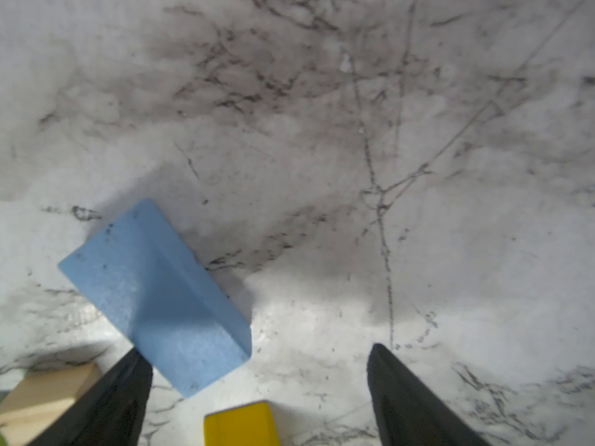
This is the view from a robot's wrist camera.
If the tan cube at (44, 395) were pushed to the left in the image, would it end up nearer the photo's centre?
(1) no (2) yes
(1)
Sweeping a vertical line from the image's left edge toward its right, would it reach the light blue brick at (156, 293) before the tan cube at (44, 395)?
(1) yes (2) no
(2)
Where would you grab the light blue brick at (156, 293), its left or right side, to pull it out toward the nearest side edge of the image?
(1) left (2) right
(1)
